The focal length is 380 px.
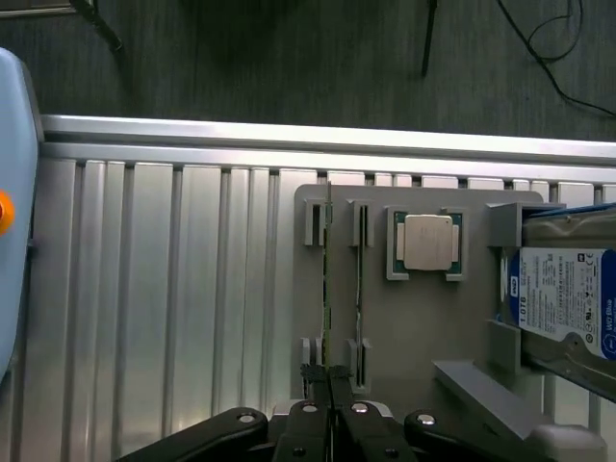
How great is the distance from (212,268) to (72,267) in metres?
0.113

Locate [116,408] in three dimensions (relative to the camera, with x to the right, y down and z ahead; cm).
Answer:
(-15.4, 14.0, 30.4)

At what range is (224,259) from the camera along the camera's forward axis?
12.31 inches

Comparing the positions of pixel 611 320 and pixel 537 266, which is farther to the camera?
pixel 537 266

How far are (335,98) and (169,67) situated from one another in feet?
1.693

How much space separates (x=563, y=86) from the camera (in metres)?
1.224

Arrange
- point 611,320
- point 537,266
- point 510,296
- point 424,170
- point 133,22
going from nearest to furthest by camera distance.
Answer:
point 611,320
point 537,266
point 510,296
point 424,170
point 133,22

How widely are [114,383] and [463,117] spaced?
1208 millimetres

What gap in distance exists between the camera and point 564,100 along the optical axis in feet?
4.008

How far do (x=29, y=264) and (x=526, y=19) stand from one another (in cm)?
150.9

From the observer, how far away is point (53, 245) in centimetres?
30.5

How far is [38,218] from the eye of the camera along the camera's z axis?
12.01 inches

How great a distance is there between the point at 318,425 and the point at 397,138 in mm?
269

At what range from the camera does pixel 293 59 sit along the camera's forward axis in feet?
3.843

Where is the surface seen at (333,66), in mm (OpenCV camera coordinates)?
(82, -526, 1177)

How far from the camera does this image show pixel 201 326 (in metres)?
0.308

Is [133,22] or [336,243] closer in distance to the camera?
[336,243]

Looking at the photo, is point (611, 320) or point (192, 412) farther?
point (192, 412)

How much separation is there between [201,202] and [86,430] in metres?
0.206

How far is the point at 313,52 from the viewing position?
1.176m

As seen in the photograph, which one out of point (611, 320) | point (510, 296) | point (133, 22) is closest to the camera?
point (611, 320)

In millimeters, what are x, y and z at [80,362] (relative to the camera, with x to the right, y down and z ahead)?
(-184, 103, 304)

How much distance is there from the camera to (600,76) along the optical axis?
1235 millimetres
